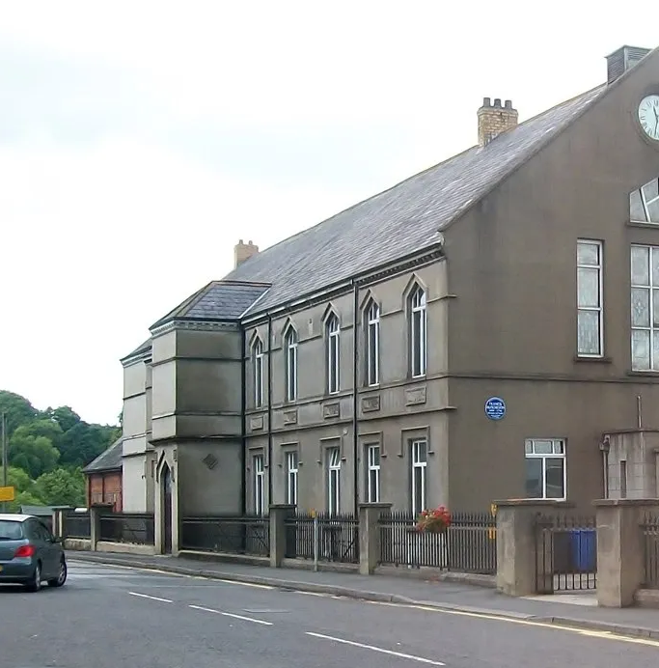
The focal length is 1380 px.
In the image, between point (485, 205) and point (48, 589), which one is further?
point (485, 205)

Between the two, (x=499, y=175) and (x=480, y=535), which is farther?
(x=499, y=175)

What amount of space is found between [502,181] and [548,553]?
12526 millimetres

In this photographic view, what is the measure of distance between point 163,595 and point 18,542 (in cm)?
321

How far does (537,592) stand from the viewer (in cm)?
2484

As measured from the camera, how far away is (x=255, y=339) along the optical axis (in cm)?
4767

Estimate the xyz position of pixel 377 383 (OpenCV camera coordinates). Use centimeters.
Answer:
(131, 135, 3758)

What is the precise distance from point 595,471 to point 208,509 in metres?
17.3

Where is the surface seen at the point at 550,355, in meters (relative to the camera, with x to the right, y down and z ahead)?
(5.61, 0.55, 35.01)

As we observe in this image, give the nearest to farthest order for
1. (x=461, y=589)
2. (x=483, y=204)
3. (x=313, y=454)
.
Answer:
(x=461, y=589) < (x=483, y=204) < (x=313, y=454)

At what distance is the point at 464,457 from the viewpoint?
33492 millimetres

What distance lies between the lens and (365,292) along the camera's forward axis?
127ft

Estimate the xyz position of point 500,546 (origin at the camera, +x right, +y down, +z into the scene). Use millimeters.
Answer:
(3159, 3935, 25399)

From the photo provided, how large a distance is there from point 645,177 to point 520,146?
11.9 ft

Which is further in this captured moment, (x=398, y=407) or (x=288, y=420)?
(x=288, y=420)

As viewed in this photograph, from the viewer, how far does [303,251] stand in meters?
51.1

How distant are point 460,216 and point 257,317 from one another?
564 inches

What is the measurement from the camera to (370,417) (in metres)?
37.9

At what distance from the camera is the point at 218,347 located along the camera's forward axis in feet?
160

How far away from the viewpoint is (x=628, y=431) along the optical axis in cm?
3457

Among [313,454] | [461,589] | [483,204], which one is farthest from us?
[313,454]

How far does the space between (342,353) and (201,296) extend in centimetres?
1167

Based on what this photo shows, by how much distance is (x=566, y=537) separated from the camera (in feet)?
83.9
